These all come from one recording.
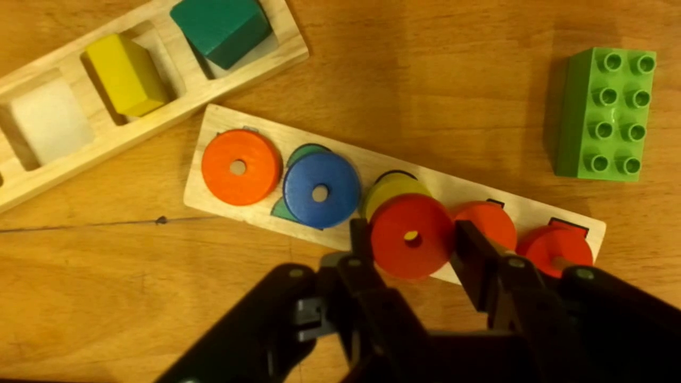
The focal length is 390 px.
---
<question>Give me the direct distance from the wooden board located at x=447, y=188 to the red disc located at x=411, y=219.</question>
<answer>Approx. 58 mm.</answer>
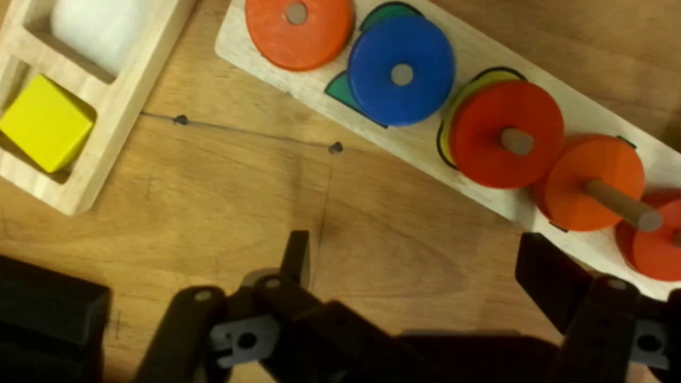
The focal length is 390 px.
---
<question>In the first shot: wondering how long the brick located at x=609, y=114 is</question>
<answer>Approx. 63 mm.</answer>
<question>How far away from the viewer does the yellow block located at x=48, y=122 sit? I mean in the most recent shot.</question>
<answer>Approx. 163 mm.</answer>
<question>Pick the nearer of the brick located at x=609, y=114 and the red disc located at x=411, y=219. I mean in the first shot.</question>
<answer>The red disc.</answer>
